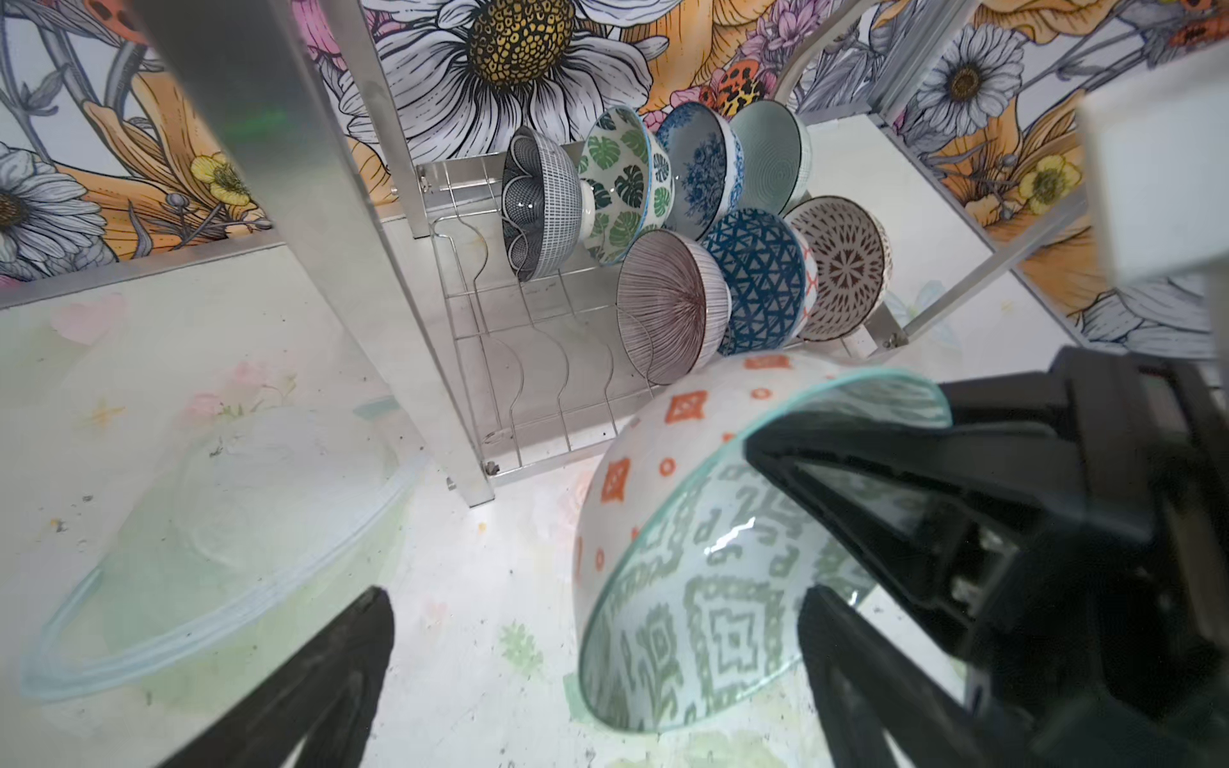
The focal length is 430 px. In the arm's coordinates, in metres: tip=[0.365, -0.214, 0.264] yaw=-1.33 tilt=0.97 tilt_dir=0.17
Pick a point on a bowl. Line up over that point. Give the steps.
Bowl: at (625, 164)
Going straight down, the gripper lands at: (595, 619)
Gap right in the image: about 0.046 m
Gap up in the image: about 0.359 m
Image right, in the arm's axes = (cos(yaw), sin(yaw)) = (cos(-1.33), sin(-1.33)) = (0.238, -0.971)
Image up, in the arm's axes = (-sin(yaw), cos(yaw)) = (0.971, 0.238)
Move = gap right * image right + gap up * image up = 0.046 * (0.238, -0.971) + 0.359 * (0.971, 0.238) = (0.360, 0.041) m
New position = tip + move = (0.365, -0.214) + (0.360, 0.041) = (0.725, -0.173) m
Distance to move = sqrt(0.360^2 + 0.041^2) = 0.362 m
Already lined up (within 0.02 m)? 0.362 >= 0.02, so no
